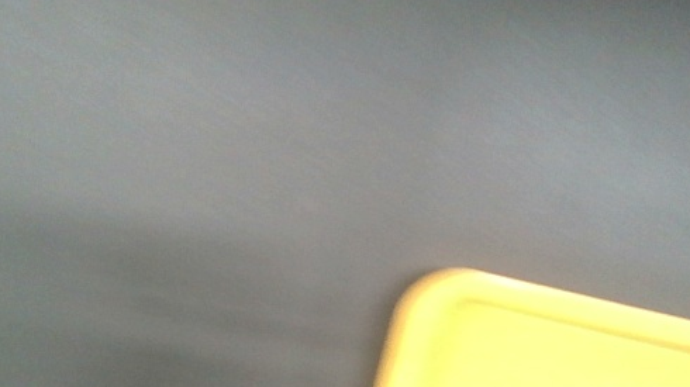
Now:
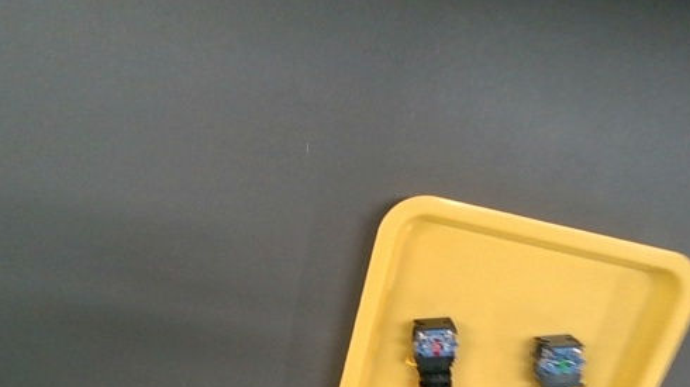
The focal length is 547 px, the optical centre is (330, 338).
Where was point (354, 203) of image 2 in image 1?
[368, 273]
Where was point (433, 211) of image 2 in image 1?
[476, 294]
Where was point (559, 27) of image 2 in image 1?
[658, 42]
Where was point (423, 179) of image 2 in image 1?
[462, 244]
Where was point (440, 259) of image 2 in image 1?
[482, 349]
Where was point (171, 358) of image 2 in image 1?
out of view
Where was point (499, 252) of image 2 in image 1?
[563, 342]
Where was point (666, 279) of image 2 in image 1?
out of view
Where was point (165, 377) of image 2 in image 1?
out of view
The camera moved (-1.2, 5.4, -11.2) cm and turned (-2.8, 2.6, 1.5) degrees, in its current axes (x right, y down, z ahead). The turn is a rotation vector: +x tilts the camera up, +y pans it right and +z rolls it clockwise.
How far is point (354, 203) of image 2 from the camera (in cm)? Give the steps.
Same point in image 1: (368, 273)
Lens distortion: small
Without the rotation = (368, 273) rotated by (2.8, -2.6, -1.5) degrees = (341, 245)
Disparity in y = 245 - 203 = 42 px
Pixels from centre = 245 - 338 = -93 px
Depth = (focal length × move down - pixels from centre × move ahead) / disparity = (547 × 5.4 - (-93) × (-11.2)) / 42 = (2953.8 - 1041.6) / 42 = 1912.2 / 42 = 45.5 cm
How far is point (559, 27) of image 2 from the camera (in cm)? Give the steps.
Same point in image 1: (658, 42)
Lens distortion: small
Without the rotation = (658, 42) rotated by (2.8, -2.6, -1.5) degrees = (626, 6)
Disparity in x = 626 - 559 = 67 px
Pixels from centre = 626 - 330 = 296 px
Depth = (focal length × move right - pixels from centre × move ahead) / disparity = (547 × (-1.2) - 296 × (-11.2)) / 67 = (-656.4 - (-3315.2)) / 67 = 2658.8 / 67 = 39.7 cm
